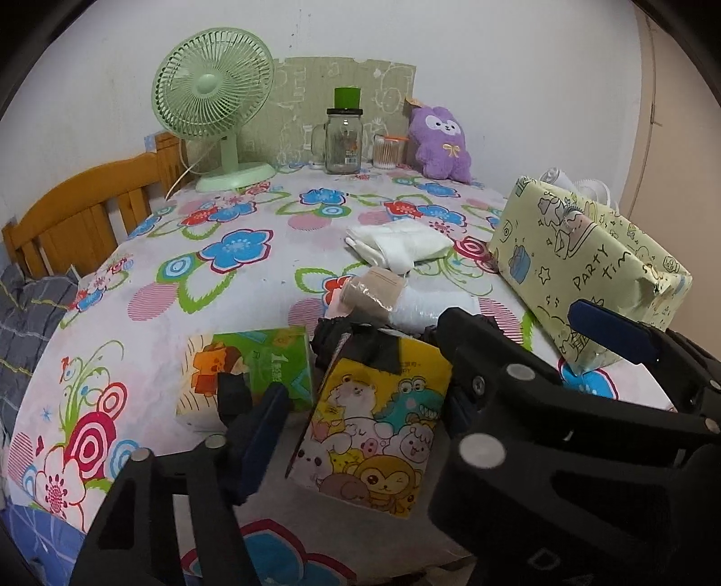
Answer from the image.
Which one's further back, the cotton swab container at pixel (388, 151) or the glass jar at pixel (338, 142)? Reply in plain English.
Between the cotton swab container at pixel (388, 151) and the glass jar at pixel (338, 142), the more distant from the lens is the cotton swab container.

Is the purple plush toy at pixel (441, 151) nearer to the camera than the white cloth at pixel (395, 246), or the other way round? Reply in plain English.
Weighing the white cloth at pixel (395, 246) against the purple plush toy at pixel (441, 151) for camera distance, the nearer is the white cloth.

